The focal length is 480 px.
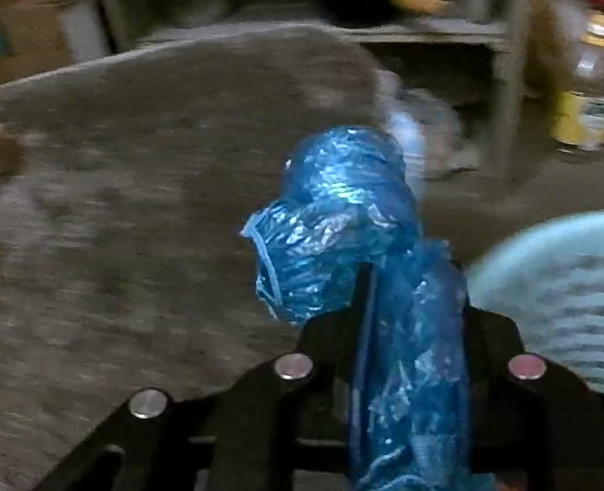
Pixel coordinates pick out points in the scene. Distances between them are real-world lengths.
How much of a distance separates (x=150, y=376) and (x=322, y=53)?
0.305 m

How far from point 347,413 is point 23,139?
1.437 ft

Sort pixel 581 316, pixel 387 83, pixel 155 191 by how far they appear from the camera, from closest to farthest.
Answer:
1. pixel 581 316
2. pixel 155 191
3. pixel 387 83

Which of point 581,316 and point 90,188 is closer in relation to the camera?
point 581,316

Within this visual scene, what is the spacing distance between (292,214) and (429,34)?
0.690 m

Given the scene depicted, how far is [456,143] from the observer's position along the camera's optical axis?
94.8 cm

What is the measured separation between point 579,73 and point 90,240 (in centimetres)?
94.8

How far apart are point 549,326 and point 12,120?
509 mm

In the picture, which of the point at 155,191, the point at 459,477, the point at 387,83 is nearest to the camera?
the point at 459,477

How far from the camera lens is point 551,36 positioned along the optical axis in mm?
862

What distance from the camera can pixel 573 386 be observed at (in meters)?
0.068

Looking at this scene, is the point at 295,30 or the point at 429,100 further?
the point at 429,100

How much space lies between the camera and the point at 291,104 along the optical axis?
1.141 ft

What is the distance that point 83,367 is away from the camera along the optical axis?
0.233 meters

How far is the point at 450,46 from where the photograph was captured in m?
0.902

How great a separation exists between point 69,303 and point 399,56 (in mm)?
856

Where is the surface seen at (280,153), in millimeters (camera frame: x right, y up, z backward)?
(-14, 60, -312)

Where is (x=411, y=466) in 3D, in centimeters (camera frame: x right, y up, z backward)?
(1.6, -3.8, -7.4)

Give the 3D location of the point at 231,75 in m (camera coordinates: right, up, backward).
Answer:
(-0.064, 0.141, -0.391)

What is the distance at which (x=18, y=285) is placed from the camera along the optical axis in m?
0.278

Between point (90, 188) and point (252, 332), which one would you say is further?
point (90, 188)

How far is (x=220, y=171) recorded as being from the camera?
31.1 centimetres

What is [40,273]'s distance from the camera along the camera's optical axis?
0.283 metres
